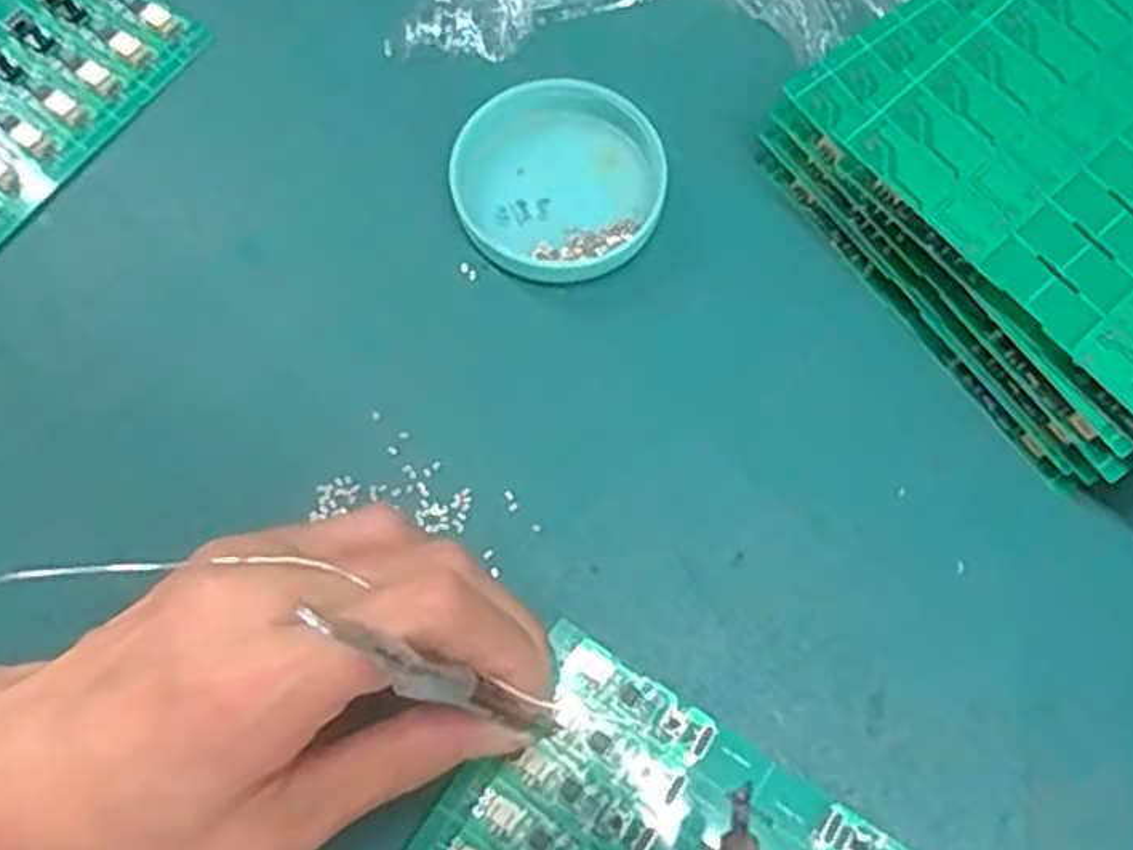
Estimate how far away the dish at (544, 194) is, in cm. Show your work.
Endpoints: (446, 178), (668, 178)
Physical span ~ 6.9 cm
Apparent span = 668 - 446 = 222 px
Focal length ~ 1050 px
Depth = focal length * physical span / apparent span = 1050 * 6.9 / 222 = 32.6 cm
